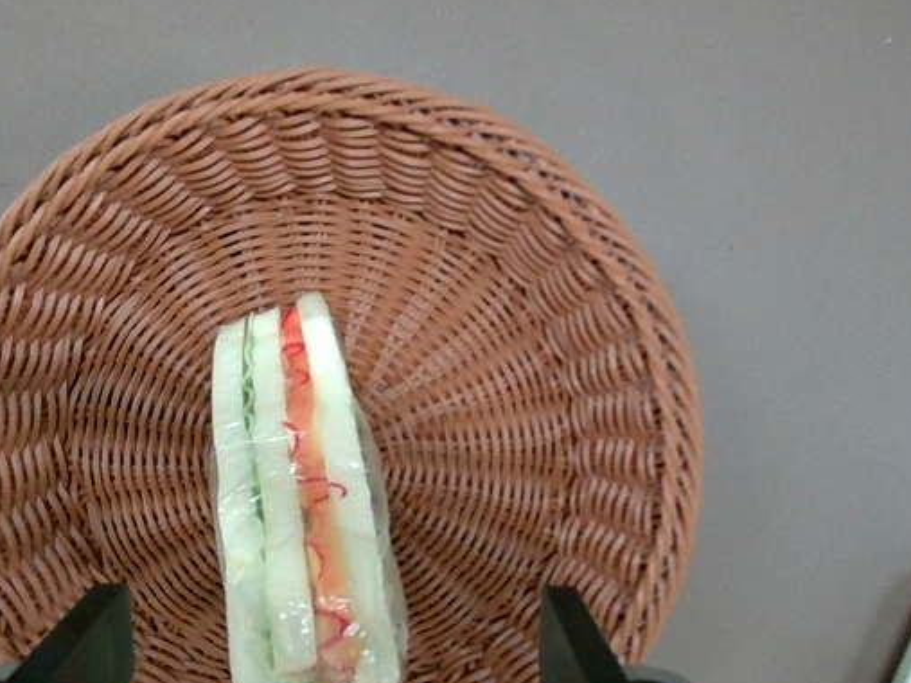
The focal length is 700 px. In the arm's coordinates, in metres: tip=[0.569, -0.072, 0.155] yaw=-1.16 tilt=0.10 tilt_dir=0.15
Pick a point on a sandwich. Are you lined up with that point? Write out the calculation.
Sandwich: pixel (297, 511)
Going straight down, the gripper lands at: (348, 529)
Error right in the image ≈ -0.016 m
Error up in the image ≈ 0.005 m
Image right, in the arm's axes = (cos(yaw), sin(yaw)) = (cos(-1.16), sin(-1.16)) = (0.399, -0.917)
Image up, in the arm's axes = (-sin(yaw), cos(yaw)) = (0.917, 0.399)
Move = error right * image right + error up * image up = -0.016 * (0.399, -0.917) + 0.005 * (0.917, 0.399) = (-0.002, 0.017) m
New position = tip + move = (0.569, -0.072) + (-0.002, 0.017) = (0.567, -0.055) m
Length of the move = sqrt((-0.002)^2 + 0.017^2) = 0.017 m
Lined up (within 0.02 m)? 0.017 < 0.02, so yes
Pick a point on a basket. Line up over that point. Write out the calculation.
Basket: pixel (532, 383)
Going straight down, the gripper lands at: (348, 529)
Error right in the image ≈ 0.077 m
Error up in the image ≈ 0.039 m
Image right, in the arm's axes = (cos(yaw), sin(yaw)) = (cos(-1.16), sin(-1.16)) = (0.399, -0.917)
Image up, in the arm's axes = (-sin(yaw), cos(yaw)) = (0.917, 0.399)
Move = error right * image right + error up * image up = 0.077 * (0.399, -0.917) + 0.039 * (0.917, 0.399) = (0.066, -0.055) m
New position = tip + move = (0.569, -0.072) + (0.066, -0.055) = (0.635, -0.127) m
Length of the move = sqrt(0.066^2 + (-0.055)^2) = 0.086 m
Lined up before moving (within 0.02 m)? 0.086 >= 0.02, so no
